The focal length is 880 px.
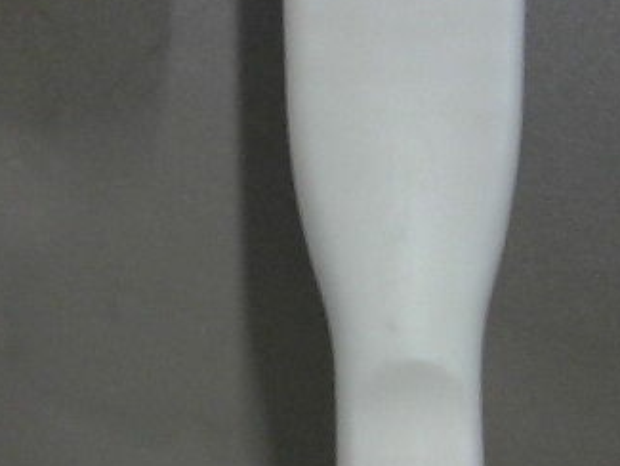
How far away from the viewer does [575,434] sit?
0.712ft

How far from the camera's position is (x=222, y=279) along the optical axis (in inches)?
8.84

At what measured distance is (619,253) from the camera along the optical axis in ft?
0.697

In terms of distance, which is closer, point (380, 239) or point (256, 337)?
point (380, 239)

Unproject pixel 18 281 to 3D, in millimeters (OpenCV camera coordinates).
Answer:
(-77, 13, 233)

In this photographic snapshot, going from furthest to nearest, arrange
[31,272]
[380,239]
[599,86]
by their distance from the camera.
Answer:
[31,272] → [599,86] → [380,239]

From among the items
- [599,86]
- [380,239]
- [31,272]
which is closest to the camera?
[380,239]

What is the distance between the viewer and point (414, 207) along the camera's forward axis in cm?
14.2

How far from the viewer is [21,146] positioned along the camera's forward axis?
230 mm

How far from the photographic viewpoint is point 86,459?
0.233 m

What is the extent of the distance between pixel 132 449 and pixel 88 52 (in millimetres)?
103

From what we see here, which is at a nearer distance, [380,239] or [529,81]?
[380,239]

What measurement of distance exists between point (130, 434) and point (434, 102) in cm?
13.3

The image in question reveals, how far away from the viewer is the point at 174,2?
0.726 ft

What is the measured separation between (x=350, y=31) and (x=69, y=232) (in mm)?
116

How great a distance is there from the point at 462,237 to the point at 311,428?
0.320 feet

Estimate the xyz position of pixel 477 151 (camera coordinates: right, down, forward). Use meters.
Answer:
(0.028, -0.013, 0.145)

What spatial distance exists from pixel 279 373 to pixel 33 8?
0.113 m

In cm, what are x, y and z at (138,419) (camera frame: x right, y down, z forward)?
(-4.5, 4.8, 23.0)

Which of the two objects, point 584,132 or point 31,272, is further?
point 31,272

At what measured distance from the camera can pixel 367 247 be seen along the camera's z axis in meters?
0.143

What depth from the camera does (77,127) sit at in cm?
22.7

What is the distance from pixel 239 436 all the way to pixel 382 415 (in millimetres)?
93
